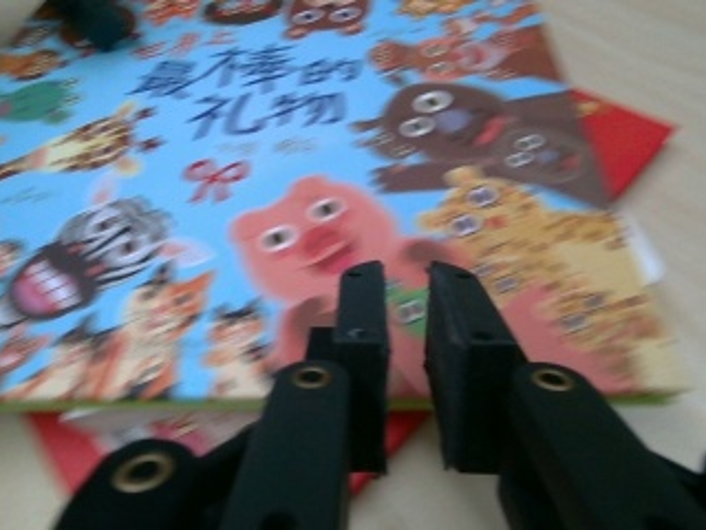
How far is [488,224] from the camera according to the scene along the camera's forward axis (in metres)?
0.15

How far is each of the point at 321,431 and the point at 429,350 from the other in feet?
0.14

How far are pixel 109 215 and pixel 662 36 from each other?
27.7 cm

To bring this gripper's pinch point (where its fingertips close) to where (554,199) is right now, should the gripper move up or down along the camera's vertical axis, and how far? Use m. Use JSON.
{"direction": "up", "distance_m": 0.028}

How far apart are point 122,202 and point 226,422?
9.3 centimetres

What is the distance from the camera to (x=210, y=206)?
167 mm

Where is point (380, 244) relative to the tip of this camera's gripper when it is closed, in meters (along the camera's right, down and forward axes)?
(-0.001, -0.013, 0.038)

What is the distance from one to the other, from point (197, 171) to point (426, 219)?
0.09 metres

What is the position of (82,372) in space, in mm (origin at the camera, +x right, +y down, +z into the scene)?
(-75, 30, 132)

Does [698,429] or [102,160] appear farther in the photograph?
[102,160]

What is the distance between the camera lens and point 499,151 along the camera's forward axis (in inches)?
6.72

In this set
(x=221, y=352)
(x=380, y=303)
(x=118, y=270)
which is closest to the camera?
(x=380, y=303)

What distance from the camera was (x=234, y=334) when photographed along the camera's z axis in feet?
0.44

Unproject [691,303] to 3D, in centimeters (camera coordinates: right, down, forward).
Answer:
(11.3, 1.3, 15.8)

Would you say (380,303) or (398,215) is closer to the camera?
(380,303)

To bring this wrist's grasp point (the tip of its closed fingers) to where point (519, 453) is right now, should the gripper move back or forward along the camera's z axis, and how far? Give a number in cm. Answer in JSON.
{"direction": "back", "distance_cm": 4.3}

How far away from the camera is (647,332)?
123 millimetres

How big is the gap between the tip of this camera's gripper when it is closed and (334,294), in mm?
32

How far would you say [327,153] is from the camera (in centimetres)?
17.9

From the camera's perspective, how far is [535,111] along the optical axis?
182 millimetres

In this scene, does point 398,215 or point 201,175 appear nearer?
point 398,215

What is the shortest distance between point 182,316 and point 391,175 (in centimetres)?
8.4

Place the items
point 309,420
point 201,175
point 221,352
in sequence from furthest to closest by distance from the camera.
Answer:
point 201,175
point 221,352
point 309,420

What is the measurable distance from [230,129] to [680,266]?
0.577ft

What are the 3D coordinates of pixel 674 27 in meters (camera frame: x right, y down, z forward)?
(0.168, -0.124, 0.248)

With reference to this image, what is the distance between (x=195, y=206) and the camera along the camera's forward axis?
0.17 m

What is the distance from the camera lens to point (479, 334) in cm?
7.4
